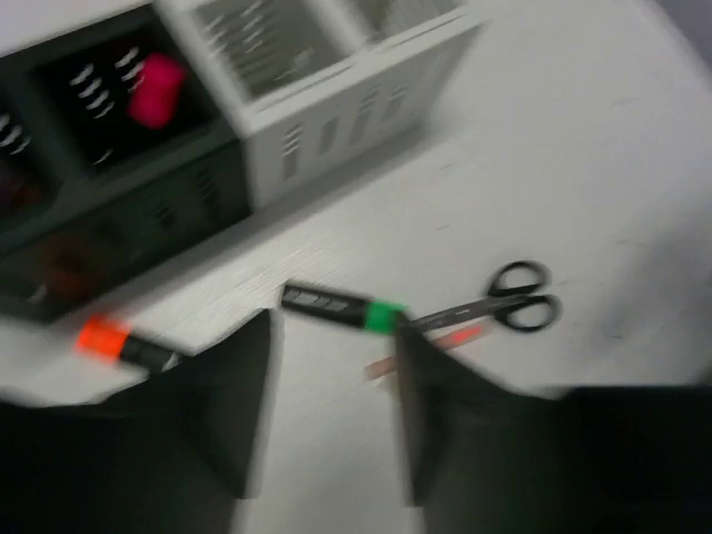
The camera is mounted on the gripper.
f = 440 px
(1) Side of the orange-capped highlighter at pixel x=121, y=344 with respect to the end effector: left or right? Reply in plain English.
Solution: Going by the photo, left.
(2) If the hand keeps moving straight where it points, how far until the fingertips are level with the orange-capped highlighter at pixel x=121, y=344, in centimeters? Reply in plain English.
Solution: The orange-capped highlighter at pixel x=121, y=344 is 7.8 centimeters ahead.
